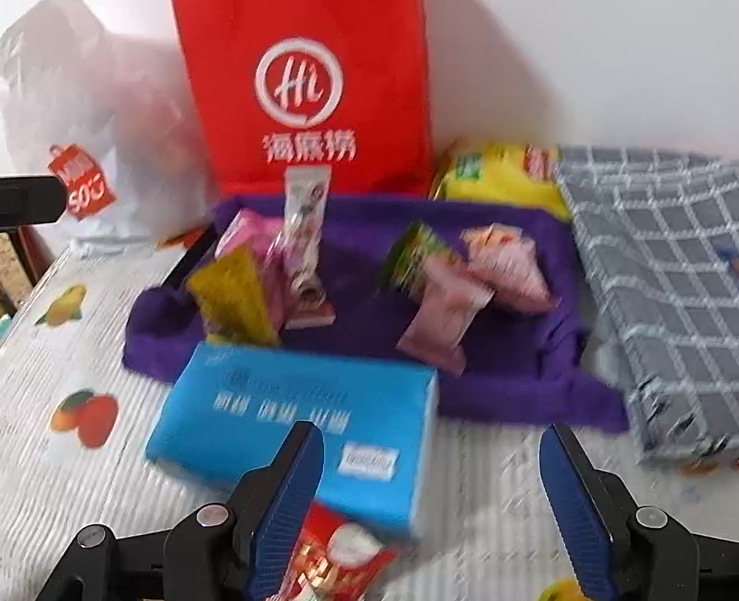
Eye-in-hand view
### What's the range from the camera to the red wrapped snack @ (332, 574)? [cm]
17.0 cm

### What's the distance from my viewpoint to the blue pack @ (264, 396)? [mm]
226 mm

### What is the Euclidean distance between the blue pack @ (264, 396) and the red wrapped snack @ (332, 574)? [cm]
9.9 cm

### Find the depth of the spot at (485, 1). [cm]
36.0 cm

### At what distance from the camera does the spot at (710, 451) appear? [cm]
18.8 cm

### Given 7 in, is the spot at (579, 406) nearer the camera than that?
no

